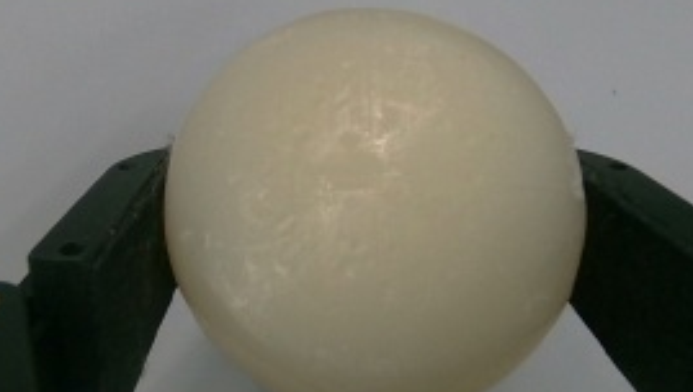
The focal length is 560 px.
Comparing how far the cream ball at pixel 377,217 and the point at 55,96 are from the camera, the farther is the point at 55,96.
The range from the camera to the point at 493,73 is 8.1 centimetres.
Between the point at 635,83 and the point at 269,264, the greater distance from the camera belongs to the point at 635,83.
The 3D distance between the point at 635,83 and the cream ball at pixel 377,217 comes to 14.8 centimetres.
